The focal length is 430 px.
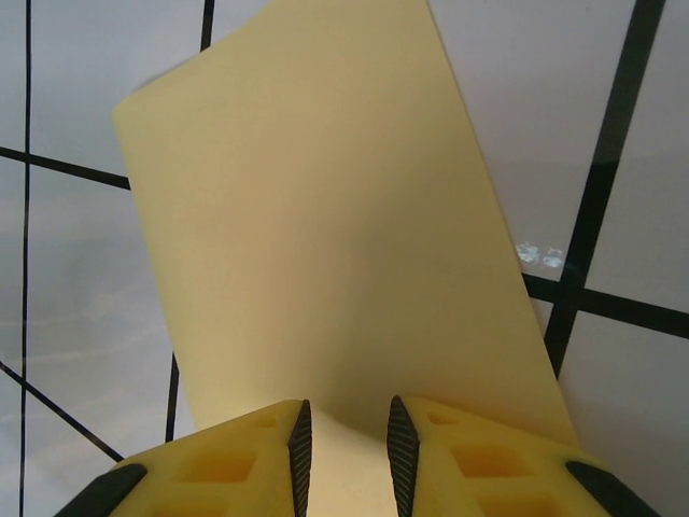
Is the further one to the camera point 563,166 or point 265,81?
point 265,81

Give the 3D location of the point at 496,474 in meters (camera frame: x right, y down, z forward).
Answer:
(0.025, 0.035, 0.070)

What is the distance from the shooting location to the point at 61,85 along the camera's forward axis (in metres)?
0.153

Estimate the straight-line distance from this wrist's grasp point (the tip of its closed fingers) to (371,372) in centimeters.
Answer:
1.1

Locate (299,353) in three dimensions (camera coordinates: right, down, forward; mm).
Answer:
(-11, 23, 106)

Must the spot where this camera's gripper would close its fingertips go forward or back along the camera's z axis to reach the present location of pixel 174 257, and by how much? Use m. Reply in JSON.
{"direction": "forward", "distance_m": 0.034}

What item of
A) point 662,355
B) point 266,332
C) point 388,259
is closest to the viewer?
point 662,355

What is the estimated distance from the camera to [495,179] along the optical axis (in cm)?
7.9

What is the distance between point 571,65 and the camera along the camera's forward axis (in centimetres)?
7.1

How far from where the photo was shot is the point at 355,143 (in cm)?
9.2

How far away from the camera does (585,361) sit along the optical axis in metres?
0.074

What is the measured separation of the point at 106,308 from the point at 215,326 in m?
0.057

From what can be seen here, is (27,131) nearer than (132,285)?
No

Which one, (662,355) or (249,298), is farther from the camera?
(249,298)

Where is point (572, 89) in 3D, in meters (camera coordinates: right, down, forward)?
(0.039, -0.029, 0.071)

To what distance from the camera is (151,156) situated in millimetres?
128

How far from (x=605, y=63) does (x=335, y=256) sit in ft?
0.202

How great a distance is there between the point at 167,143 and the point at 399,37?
74 mm

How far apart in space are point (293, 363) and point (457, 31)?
0.269 ft

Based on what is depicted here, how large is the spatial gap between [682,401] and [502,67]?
64mm

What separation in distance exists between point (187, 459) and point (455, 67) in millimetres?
84

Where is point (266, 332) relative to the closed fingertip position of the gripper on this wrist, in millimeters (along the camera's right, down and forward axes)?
(-22, -16, 18)

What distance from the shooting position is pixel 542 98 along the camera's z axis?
2.91 inches

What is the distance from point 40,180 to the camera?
16.7 cm

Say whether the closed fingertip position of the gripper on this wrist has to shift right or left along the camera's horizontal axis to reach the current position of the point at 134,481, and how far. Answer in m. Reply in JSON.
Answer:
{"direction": "left", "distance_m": 0.032}

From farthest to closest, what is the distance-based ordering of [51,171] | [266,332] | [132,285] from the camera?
1. [51,171]
2. [132,285]
3. [266,332]

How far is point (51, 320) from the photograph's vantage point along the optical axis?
0.568 ft
